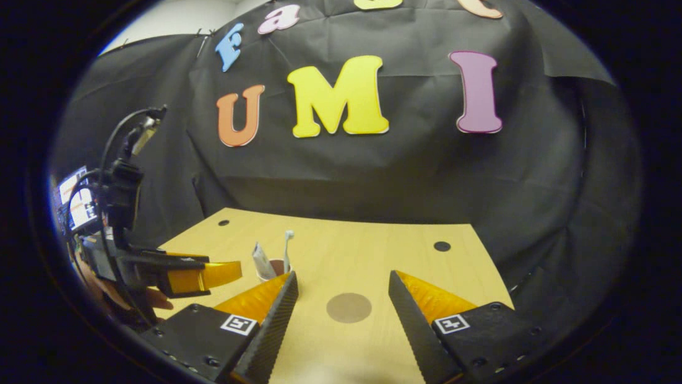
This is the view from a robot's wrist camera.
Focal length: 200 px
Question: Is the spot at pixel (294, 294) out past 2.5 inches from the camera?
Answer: Yes.

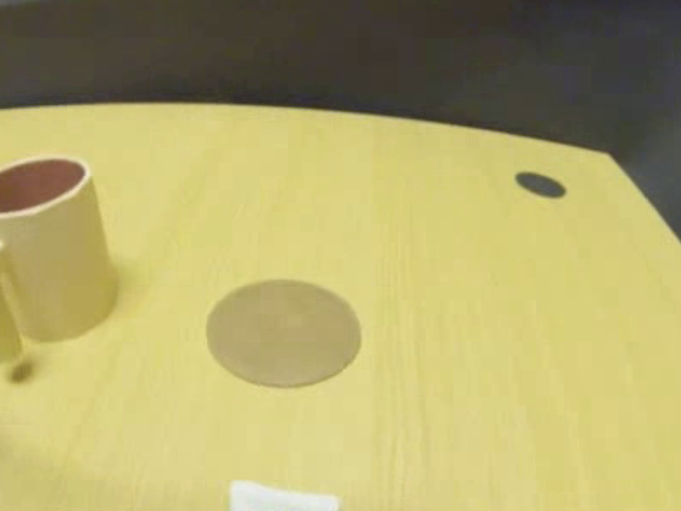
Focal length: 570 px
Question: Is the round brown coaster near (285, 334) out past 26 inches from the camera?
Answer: No.

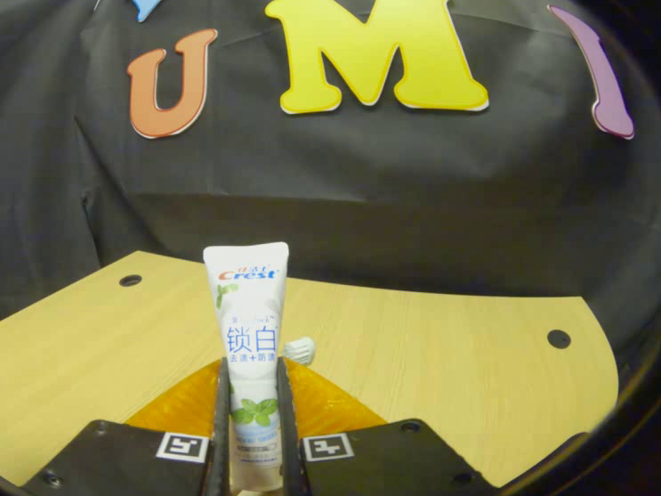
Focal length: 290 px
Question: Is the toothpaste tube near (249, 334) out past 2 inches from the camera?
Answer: Yes.

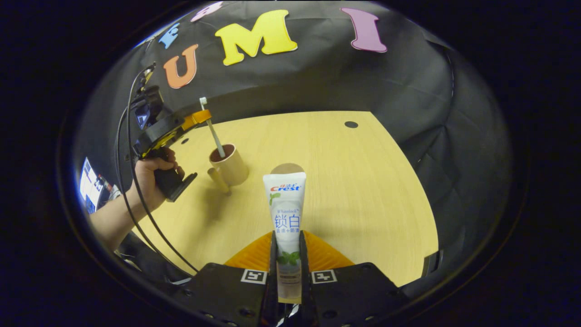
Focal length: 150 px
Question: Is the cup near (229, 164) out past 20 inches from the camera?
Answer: No.

